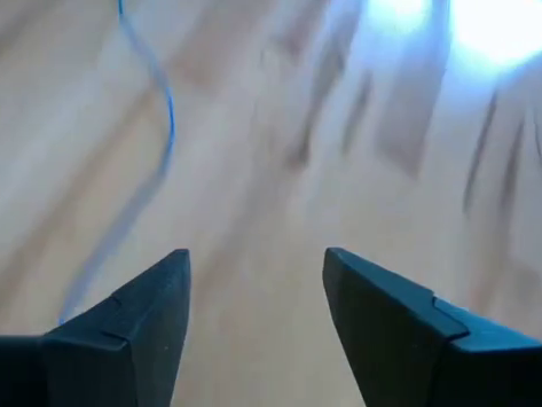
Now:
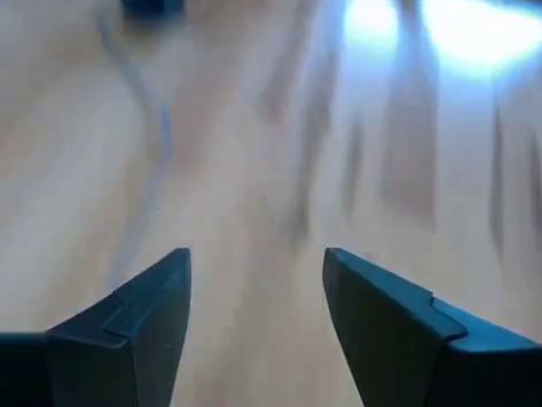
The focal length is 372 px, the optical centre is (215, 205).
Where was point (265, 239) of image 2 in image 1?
[268, 163]
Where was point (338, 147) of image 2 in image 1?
[346, 94]
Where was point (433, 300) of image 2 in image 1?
on the gripper
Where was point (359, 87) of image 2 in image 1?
[375, 43]
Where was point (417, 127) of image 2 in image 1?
[421, 90]
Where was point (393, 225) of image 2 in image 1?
[382, 171]
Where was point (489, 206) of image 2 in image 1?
[468, 170]
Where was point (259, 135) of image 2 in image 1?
[277, 71]
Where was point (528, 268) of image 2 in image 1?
[488, 227]
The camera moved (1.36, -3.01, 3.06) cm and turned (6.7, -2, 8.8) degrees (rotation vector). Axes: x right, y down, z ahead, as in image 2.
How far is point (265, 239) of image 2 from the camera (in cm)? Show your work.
Same point in image 1: (268, 163)
Lens distortion: small
Without the rotation = (268, 163) rotated by (-6.7, 2, -8.8) degrees = (277, 198)
Disparity in y = 198 - 239 = -41 px
Pixels from centre = 198 - 205 = -7 px
Depth = (focal length × move down - pixels from centre × move ahead) / disparity = (372 × (-3.01) - (-7) × 3.06) / (-41) = (-1119.72 - (-21.42)) / (-41) = -1098.3 / (-41) = 26.8 cm
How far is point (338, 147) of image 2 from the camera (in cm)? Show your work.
Same point in image 1: (346, 94)
Lens distortion: small
Without the rotation = (346, 94) rotated by (-6.7, 2, -8.8) degrees = (341, 120)
Disparity in y = 120 - 147 = -27 px
Pixels from centre = 120 - 205 = -85 px
Depth = (focal length × move down - pixels from centre × move ahead) / disparity = (372 × (-3.01) - (-85) × 3.06) / (-27) = (-1119.72 - (-260.1)) / (-27) = -859.62 / (-27) = 31.8 cm
